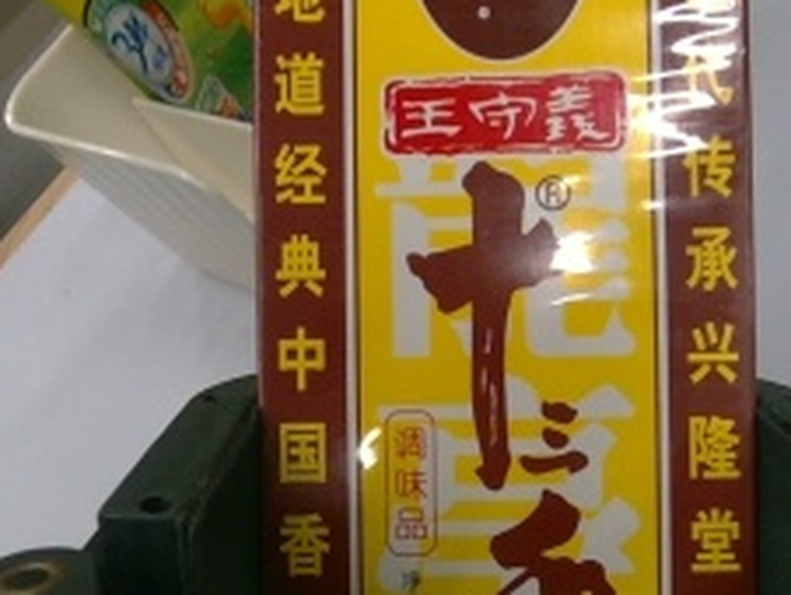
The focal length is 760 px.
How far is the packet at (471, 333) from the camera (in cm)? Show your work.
Physical span ~ 5.2 cm
Opposite edges: (262, 336), (752, 331)
Apparent span = sqrt((752 - 262)**2 + (336 - 331)**2) = 490 px
Depth = focal length * physical span / apparent span = 760 * 5.2 / 490 = 8.1 cm
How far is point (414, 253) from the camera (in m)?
0.081
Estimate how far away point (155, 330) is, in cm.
31.7
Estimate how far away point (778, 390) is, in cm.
8.6
